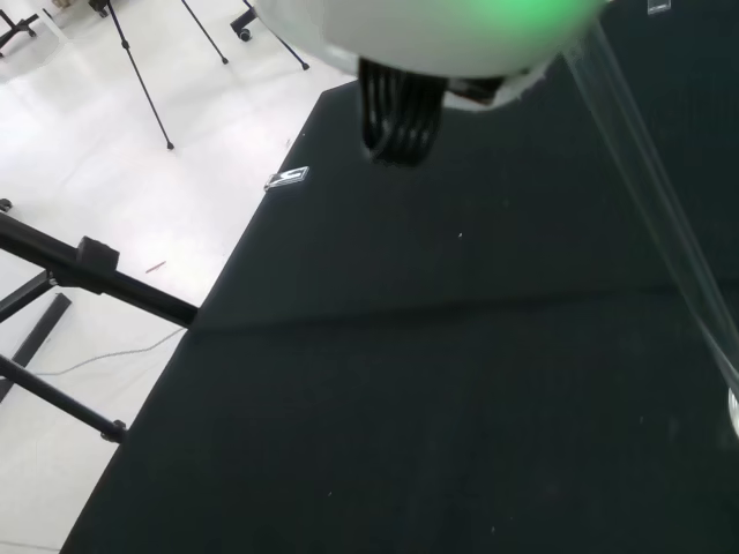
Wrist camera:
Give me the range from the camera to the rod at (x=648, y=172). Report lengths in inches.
17.7 inches.
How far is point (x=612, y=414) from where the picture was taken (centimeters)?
34.4 centimeters.
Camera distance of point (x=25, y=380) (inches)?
37.6 inches.
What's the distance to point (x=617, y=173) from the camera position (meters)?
0.462 meters.
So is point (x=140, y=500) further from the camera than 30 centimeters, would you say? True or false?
True.
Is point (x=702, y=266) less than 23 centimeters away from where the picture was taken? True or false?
False.
